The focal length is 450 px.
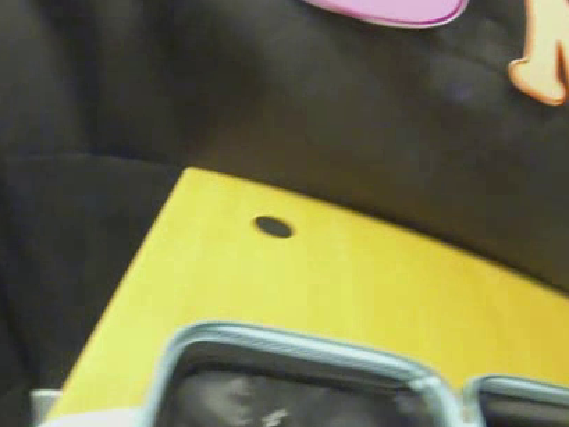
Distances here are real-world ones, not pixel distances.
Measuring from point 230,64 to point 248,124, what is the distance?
0.322 ft

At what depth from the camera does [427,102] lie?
589 mm

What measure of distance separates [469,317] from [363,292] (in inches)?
6.61

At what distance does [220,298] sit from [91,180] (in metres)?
0.337

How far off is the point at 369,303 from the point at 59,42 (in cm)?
52.9

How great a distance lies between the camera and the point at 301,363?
0.942 feet

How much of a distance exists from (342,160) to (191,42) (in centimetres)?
27.0

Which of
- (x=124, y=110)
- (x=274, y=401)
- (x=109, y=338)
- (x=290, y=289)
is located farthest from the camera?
(x=124, y=110)

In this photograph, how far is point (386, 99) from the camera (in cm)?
58.9

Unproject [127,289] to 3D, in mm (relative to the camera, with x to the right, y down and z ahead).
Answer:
(-147, 81, 392)

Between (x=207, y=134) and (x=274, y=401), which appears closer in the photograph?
(x=274, y=401)

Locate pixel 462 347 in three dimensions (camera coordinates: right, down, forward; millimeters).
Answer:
(222, 154, 482)

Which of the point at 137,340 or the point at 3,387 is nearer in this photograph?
the point at 137,340

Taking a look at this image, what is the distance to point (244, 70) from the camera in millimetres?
563

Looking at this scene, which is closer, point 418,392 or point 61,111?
point 418,392

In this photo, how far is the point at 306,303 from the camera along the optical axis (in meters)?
0.451

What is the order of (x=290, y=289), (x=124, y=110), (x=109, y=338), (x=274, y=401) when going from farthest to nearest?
(x=124, y=110), (x=290, y=289), (x=109, y=338), (x=274, y=401)

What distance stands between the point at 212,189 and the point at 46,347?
1.649 ft

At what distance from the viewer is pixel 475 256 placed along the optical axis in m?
0.731

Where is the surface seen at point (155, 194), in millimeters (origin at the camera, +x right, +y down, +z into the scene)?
(-191, -35, 653)

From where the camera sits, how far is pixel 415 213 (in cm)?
69.5

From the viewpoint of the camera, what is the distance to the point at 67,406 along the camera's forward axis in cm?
25.7

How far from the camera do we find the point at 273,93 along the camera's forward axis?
585 mm
